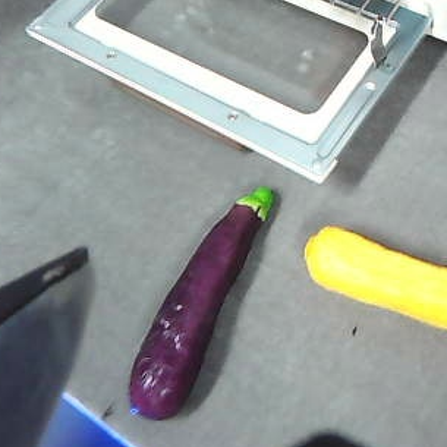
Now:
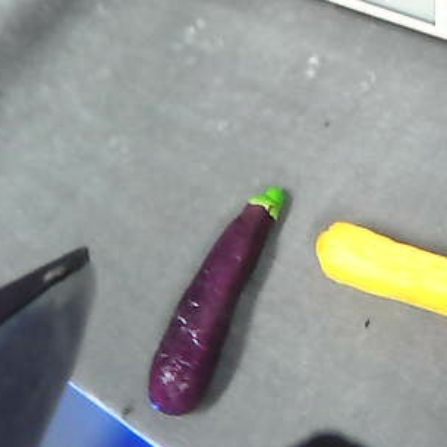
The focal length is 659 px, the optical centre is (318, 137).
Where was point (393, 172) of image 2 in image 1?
[385, 175]
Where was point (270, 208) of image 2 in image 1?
[258, 209]
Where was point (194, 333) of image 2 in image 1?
[177, 337]
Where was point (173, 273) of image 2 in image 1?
[157, 272]
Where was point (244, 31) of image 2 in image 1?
[236, 22]
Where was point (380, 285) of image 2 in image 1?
[369, 293]
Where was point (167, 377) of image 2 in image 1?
[149, 381]
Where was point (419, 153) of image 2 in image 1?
[413, 156]
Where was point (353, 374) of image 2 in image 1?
[339, 383]
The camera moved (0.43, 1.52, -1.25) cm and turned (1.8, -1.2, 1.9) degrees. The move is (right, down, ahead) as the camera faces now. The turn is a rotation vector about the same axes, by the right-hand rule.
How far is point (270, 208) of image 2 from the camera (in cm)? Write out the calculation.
Same point in image 1: (258, 209)
Lens distortion: small
Corrected for the turn = (258, 209) rotated by (-1.8, 1.2, -1.9) degrees = (274, 232)
Shift in y = 232 - 208 = 24 px
Pixels from centre = 232 - 137 = 95 px
Depth = (focal length × move down - pixels from centre × move ahead) / shift = (659 × 1.52 - 95 × (-1.25)) / 24 = (1001.68 - (-118.75)) / 24 = 1120.43 / 24 = 46.7 cm
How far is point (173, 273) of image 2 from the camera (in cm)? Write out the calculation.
Same point in image 1: (157, 272)
Lens distortion: small
Corrected for the turn = (157, 272) rotated by (-1.8, 1.2, -1.9) degrees = (175, 298)
Shift in y = 298 - 273 = 25 px
Pixels from centre = 298 - 137 = 161 px
Depth = (focal length × move down - pixels from centre × move ahead) / shift = (659 × 1.52 - 161 × (-1.25)) / 25 = (1001.68 - (-201.25)) / 25 = 1202.93 / 25 = 48.1 cm
